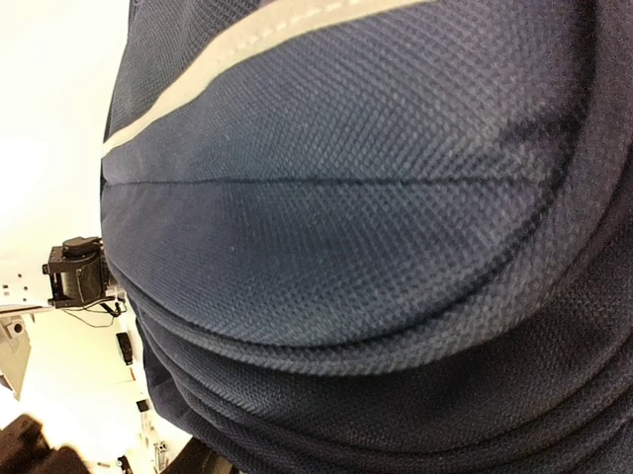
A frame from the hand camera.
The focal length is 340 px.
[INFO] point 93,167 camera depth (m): 0.518
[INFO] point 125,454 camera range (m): 0.796
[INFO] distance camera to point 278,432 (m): 0.066
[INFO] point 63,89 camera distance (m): 0.397
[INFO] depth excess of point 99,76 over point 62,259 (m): 0.064
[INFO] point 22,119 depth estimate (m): 0.380
